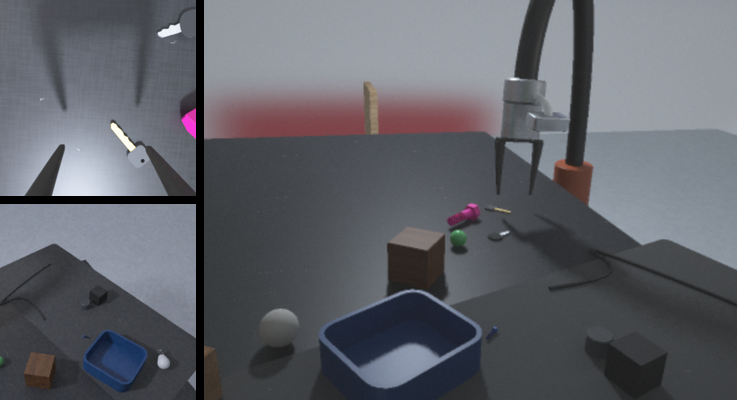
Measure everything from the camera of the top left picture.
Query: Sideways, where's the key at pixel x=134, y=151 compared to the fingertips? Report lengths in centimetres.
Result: right by 2.9 centimeters
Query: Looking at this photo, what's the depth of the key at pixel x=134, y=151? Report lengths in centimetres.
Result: about 17.2 centimeters
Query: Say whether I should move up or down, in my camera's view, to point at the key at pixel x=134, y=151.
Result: down
